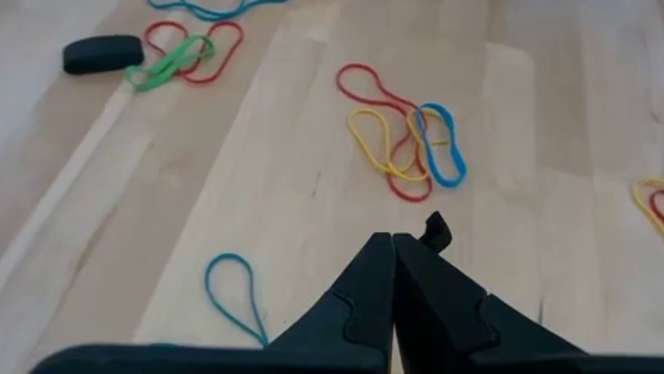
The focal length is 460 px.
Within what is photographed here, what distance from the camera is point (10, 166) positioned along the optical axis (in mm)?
304

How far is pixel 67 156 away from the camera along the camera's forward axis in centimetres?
31.3

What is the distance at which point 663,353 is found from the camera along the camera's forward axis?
0.956 ft

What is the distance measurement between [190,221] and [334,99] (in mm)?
148

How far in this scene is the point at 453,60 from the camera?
0.406 m

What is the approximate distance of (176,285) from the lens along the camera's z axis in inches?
10.93

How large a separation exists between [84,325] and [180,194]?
9.5cm

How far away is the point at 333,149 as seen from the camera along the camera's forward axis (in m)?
0.342

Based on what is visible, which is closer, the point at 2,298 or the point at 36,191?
the point at 2,298

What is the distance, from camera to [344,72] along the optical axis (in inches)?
15.07

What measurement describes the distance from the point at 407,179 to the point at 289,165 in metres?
0.086

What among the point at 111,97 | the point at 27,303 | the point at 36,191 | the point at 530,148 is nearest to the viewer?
the point at 27,303

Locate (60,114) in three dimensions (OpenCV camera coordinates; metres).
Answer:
(-0.197, -0.053, 0.330)

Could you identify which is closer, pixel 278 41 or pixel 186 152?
pixel 186 152

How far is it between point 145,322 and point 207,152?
0.122m

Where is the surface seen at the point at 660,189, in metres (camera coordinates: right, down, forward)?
(0.261, 0.002, 0.360)

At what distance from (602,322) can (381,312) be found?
29.3cm

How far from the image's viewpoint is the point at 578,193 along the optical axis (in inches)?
13.69

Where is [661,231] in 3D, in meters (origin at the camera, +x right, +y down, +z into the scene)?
(0.247, 0.033, 0.338)

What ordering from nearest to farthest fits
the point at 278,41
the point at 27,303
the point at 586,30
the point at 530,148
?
the point at 27,303
the point at 530,148
the point at 278,41
the point at 586,30

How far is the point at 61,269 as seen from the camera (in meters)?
0.274

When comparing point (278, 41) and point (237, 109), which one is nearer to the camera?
point (237, 109)

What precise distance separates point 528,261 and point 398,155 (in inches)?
4.63
